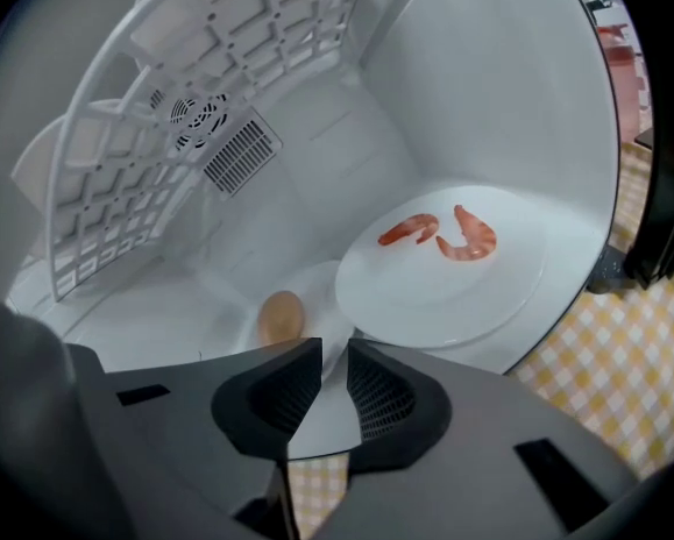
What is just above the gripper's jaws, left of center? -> It is a brown egg.
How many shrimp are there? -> Two shrimp.
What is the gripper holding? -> The gripper isn't holding anything.
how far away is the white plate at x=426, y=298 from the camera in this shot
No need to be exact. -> 10 cm
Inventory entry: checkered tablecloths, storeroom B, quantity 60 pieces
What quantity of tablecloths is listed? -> The listed quantity is 60 pieces.
